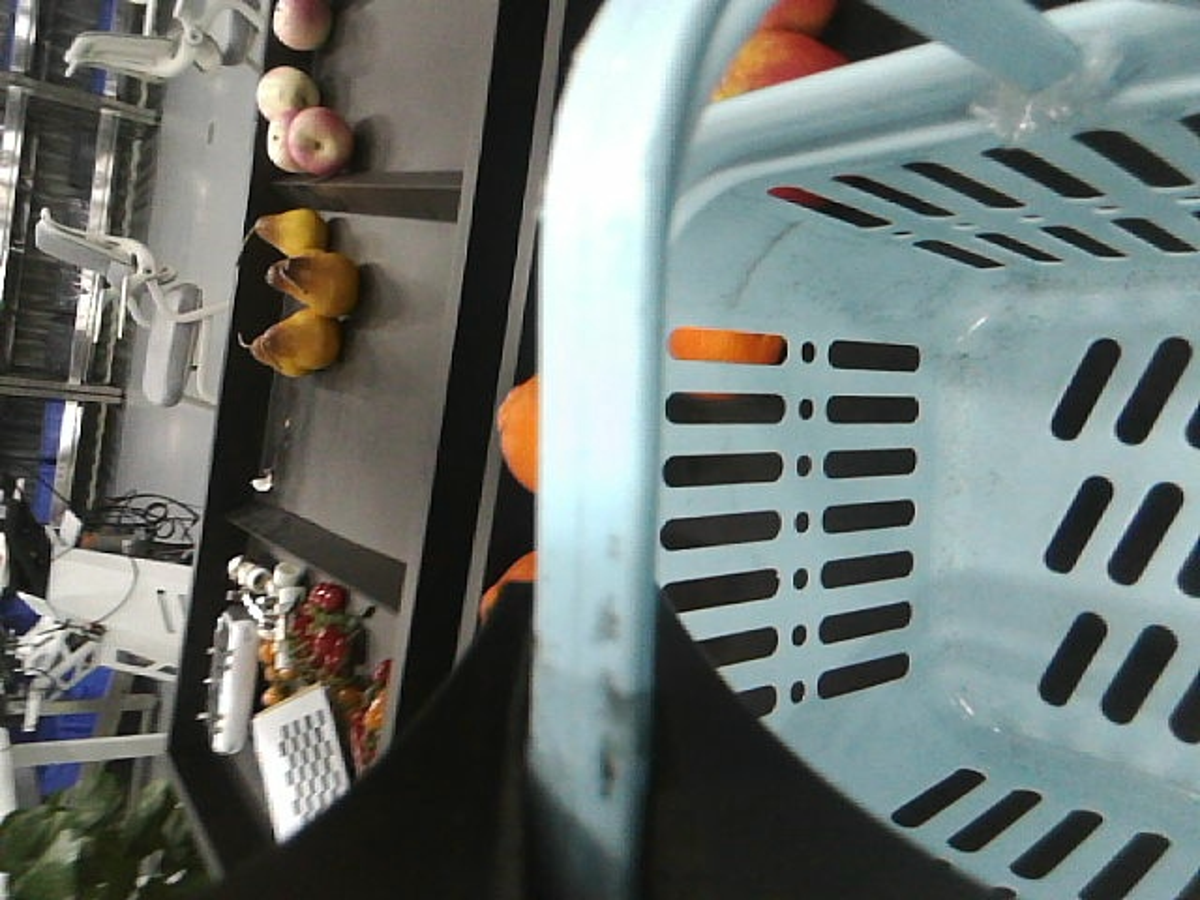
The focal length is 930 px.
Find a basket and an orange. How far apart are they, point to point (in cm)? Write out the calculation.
Basket: pixel (919, 529), depth ≈ 31.4 cm
Orange: pixel (518, 411), depth ≈ 61.9 cm
Offset in the image plane ≈ 16.0 cm
Depth offset = 61.9 - 31.4 = 30.5 cm
Straight-line distance = √(offset in the image plane² + depth offset²) = √(16.0² + 30.5²) = 34.4 cm
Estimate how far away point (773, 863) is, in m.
0.063
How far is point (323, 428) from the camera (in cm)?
115.9
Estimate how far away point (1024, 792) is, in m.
0.274
